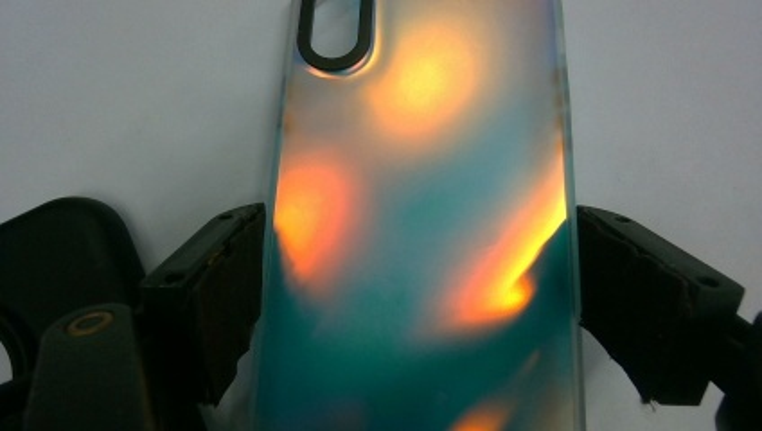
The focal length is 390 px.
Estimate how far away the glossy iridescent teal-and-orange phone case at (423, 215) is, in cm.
8.8
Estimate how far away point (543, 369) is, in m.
0.08
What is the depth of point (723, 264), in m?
0.10
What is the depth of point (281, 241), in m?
0.09
